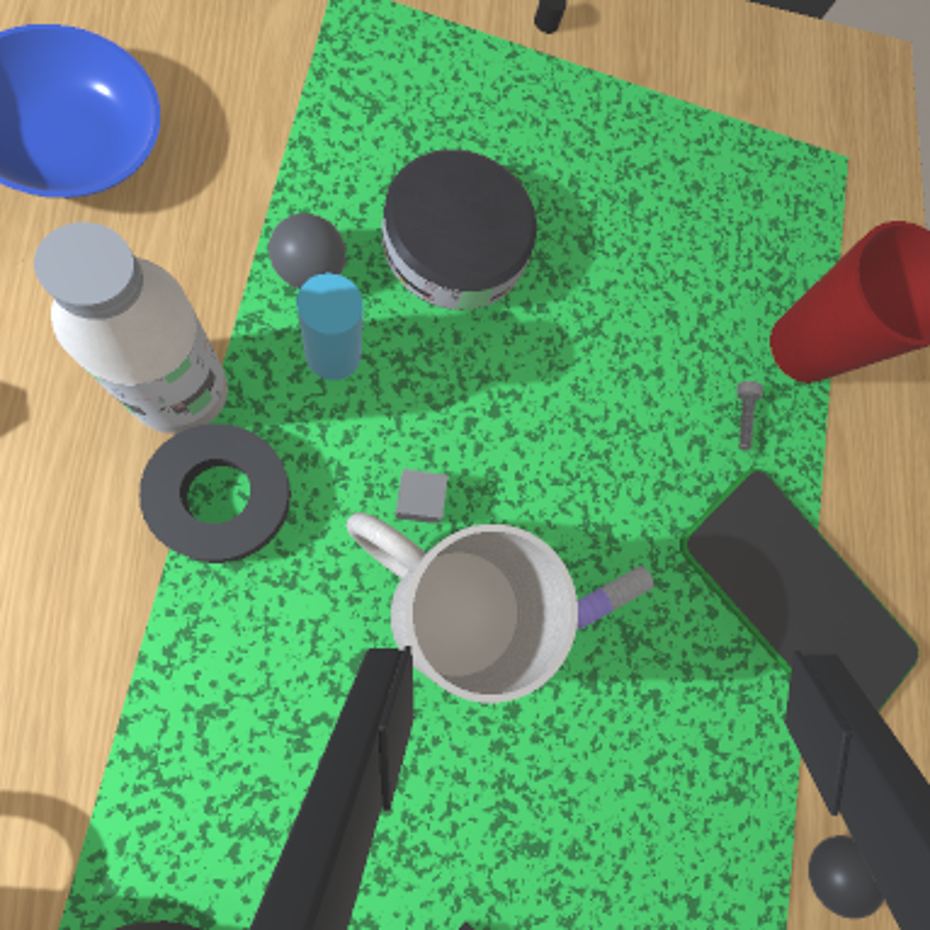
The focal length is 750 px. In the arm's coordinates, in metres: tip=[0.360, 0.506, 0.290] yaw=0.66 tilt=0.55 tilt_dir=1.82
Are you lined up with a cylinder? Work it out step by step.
Cylinder: pixel (331, 326)
Where the gripper would land: (458, 647)
Gap right in the picture: about -0.073 m
Gap up in the picture: about 0.145 m
Picture right, in the arm's axes = (cos(yaw), sin(yaw)) = (cos(0.66), sin(0.66)) = (0.790, 0.613)
Picture up, in the arm's axes = (-sin(yaw), cos(yaw)) = (-0.613, 0.790)
Move = gap right * picture right + gap up * picture up = -0.073 * (0.790, 0.613) + 0.145 * (-0.613, 0.790) = (-0.147, 0.070) m
Target = tip + move = (0.360, 0.506) + (-0.147, 0.070) = (0.213, 0.576) m
Distance to move = sqrt((-0.147)^2 + 0.070^2) = 0.163 m
Lined up (within 0.02 m)? 0.163 >= 0.02, so no
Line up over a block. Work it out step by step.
Block: pixel (421, 496)
Where the gripper would land: (458, 647)
Gap right in the picture: about -0.025 m
Gap up in the picture: about 0.076 m
Picture right, in the arm's axes = (cos(yaw), sin(yaw)) = (cos(0.66), sin(0.66)) = (0.790, 0.613)
Picture up, in the arm's axes = (-sin(yaw), cos(yaw)) = (-0.613, 0.790)
Move = gap right * picture right + gap up * picture up = -0.025 * (0.790, 0.613) + 0.076 * (-0.613, 0.790) = (-0.066, 0.045) m
Target = tip + move = (0.360, 0.506) + (-0.066, 0.045) = (0.294, 0.551) m
Distance to move = sqrt((-0.066)^2 + 0.045^2) = 0.080 m
Already lined up (within 0.02 m)? 0.080 >= 0.02, so no
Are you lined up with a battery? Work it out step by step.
Battery: pixel (613, 596)
Where the gripper would land: (458, 647)
Gap right in the picture: about 0.082 m
Gap up in the picture: about 0.027 m
Picture right, in the arm's axes = (cos(yaw), sin(yaw)) = (cos(0.66), sin(0.66)) = (0.790, 0.613)
Picture up, in the arm's axes = (-sin(yaw), cos(yaw)) = (-0.613, 0.790)
Move = gap right * picture right + gap up * picture up = 0.082 * (0.790, 0.613) + 0.027 * (-0.613, 0.790) = (0.048, 0.072) m
Target = tip + move = (0.360, 0.506) + (0.048, 0.072) = (0.408, 0.578) m
Distance to move = sqrt(0.048^2 + 0.072^2) = 0.087 m
Lined up (within 0.02 m)? 0.087 >= 0.02, so no
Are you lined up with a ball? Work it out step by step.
Ball: pixel (307, 248)
Where the gripper would land: (458, 647)
Gap right in the picture: about -0.088 m
Gap up in the picture: about 0.198 m
Picture right, in the arm's axes = (cos(yaw), sin(yaw)) = (cos(0.66), sin(0.66)) = (0.790, 0.613)
Picture up, in the arm's axes = (-sin(yaw), cos(yaw)) = (-0.613, 0.790)
Move = gap right * picture right + gap up * picture up = -0.088 * (0.790, 0.613) + 0.198 * (-0.613, 0.790) = (-0.191, 0.102) m
Target = tip + move = (0.360, 0.506) + (-0.191, 0.102) = (0.169, 0.608) m
Distance to move = sqrt((-0.191)^2 + 0.102^2) = 0.217 m
Lined up (within 0.02 m)? 0.217 >= 0.02, so no
